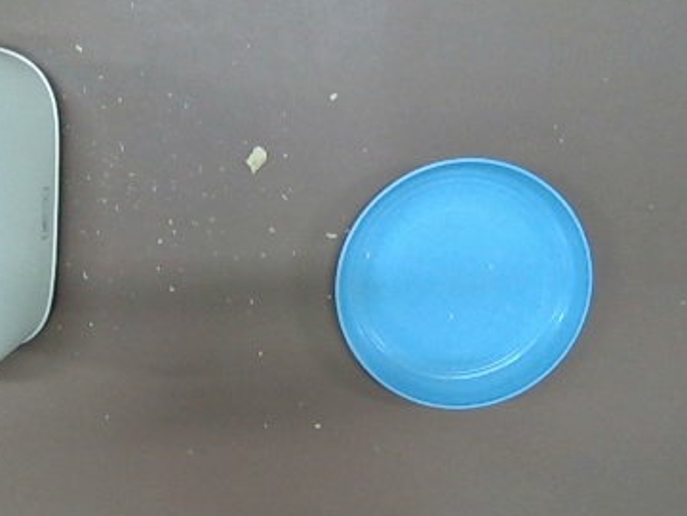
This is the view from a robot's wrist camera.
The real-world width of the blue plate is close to 19.6 cm.
